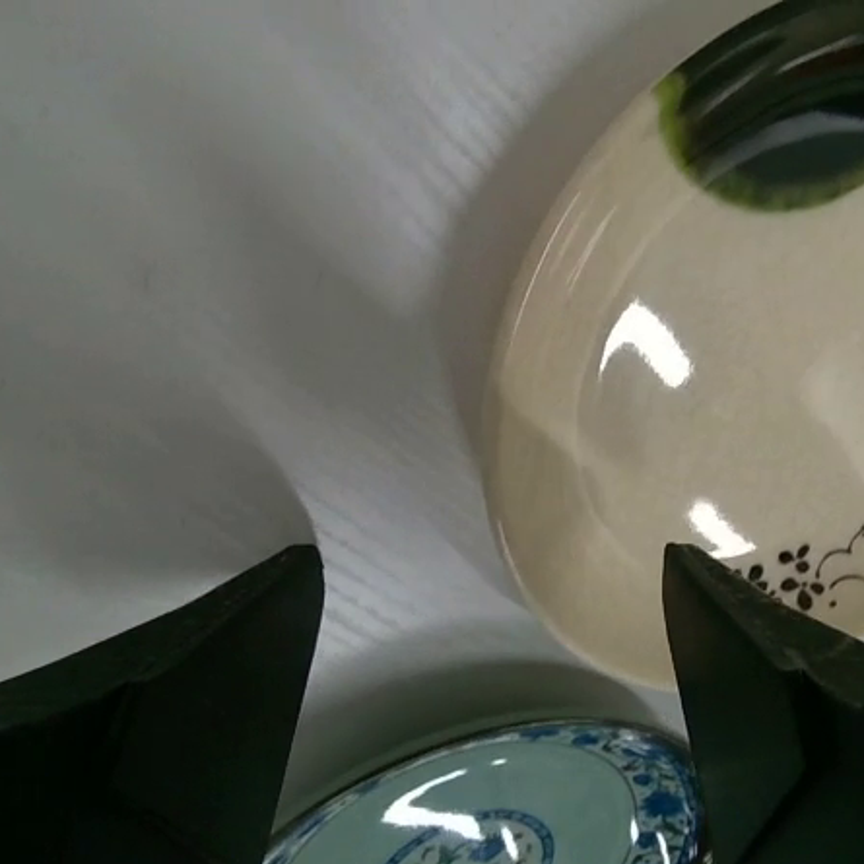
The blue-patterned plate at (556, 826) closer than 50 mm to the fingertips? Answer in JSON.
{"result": false}
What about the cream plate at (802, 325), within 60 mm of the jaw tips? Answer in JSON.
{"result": false}
